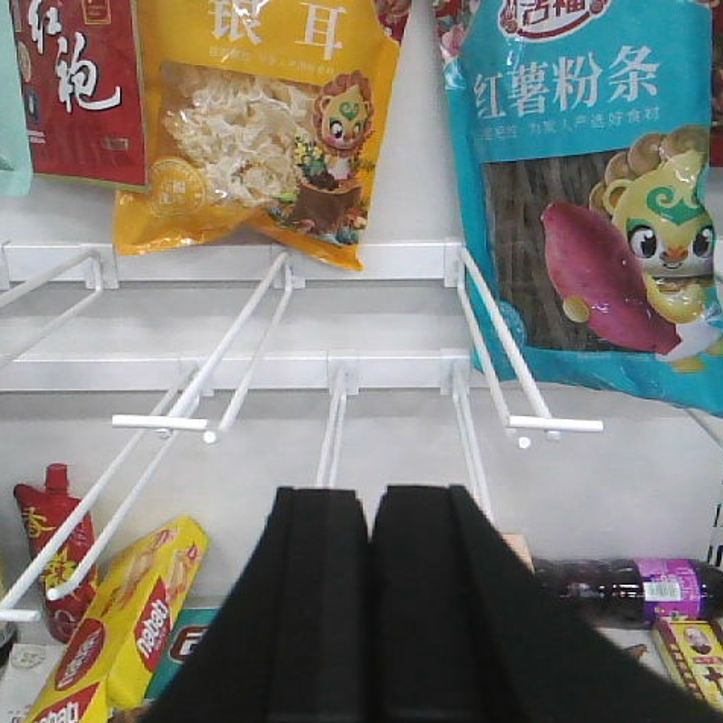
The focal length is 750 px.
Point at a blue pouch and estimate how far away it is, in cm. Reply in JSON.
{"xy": [582, 97], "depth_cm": 46.8}
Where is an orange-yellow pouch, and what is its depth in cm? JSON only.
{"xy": [268, 91], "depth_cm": 49.8}
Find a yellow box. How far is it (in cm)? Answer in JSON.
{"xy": [102, 675], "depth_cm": 54.0}
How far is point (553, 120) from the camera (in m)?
0.48
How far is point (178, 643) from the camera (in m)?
0.62
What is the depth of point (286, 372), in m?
0.63
